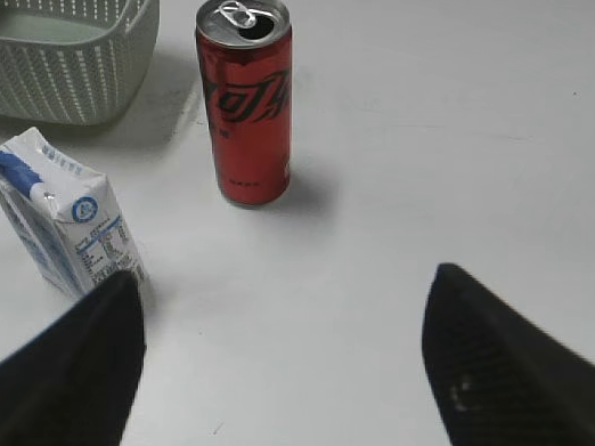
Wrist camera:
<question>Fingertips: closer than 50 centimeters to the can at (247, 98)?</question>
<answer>Yes</answer>
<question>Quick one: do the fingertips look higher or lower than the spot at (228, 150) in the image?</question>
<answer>Lower</answer>
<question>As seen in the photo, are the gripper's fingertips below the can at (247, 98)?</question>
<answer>Yes</answer>
